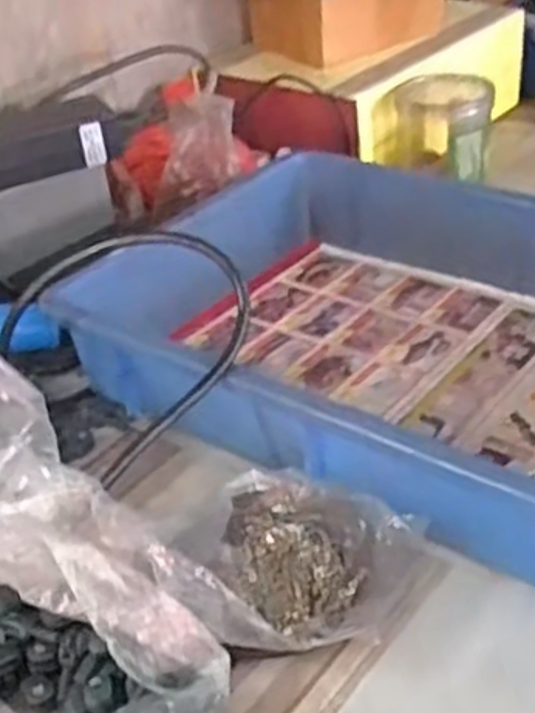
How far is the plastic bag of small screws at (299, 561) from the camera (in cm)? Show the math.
Opposite edges: (173, 543), (424, 543)
Physical span ≈ 13.3 cm
Span in pixels = 424 − 173 = 251 px
Focal length ≈ 920 px
Depth = focal length × physical span / span in pixels = 920 × 13.3 / 251 = 48.7 cm
